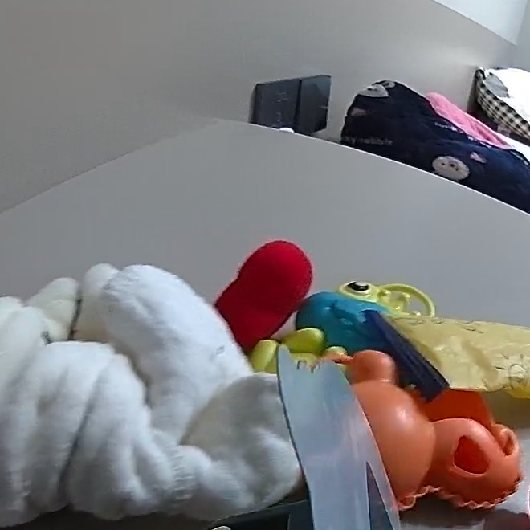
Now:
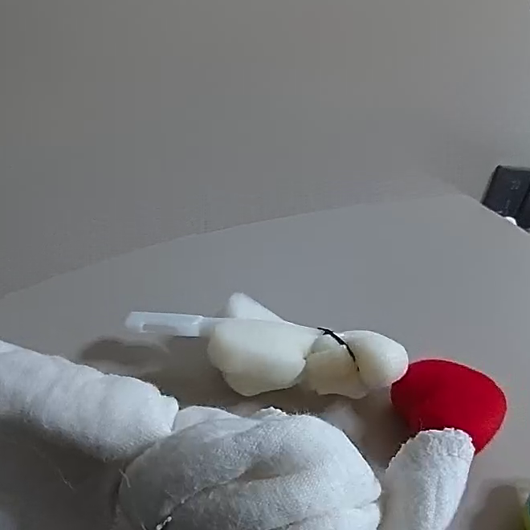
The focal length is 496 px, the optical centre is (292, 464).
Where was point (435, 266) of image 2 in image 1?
[186, 183]
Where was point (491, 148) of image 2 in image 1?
[242, 70]
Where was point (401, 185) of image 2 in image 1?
[155, 127]
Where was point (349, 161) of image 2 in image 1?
[93, 122]
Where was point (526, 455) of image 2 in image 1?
hidden
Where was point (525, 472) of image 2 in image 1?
hidden
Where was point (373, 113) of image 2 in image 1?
[104, 73]
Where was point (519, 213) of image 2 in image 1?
[296, 121]
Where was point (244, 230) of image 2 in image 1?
[9, 212]
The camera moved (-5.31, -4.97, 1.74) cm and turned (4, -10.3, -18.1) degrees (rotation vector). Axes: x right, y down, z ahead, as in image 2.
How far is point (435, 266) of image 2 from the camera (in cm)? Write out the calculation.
Same point in image 1: (186, 183)
Lens distortion: too large to triangulate
Depth by eye ≈ 30.5 cm
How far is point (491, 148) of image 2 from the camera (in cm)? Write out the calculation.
Same point in image 1: (242, 70)
Lens distortion: too large to triangulate
Depth by eye ≈ 39.1 cm
